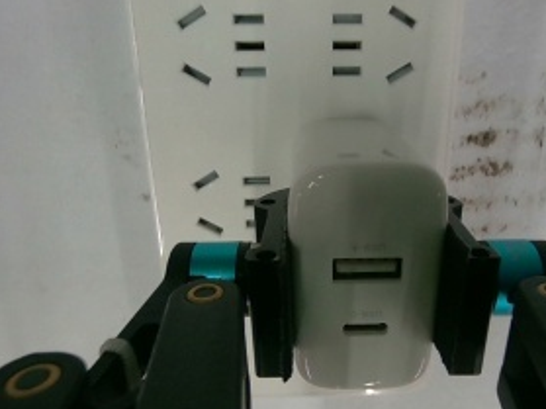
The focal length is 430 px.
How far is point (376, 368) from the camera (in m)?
0.095
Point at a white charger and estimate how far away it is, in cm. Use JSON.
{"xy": [368, 206], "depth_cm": 8.4}
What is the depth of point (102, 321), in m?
0.166
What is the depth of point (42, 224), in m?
0.152
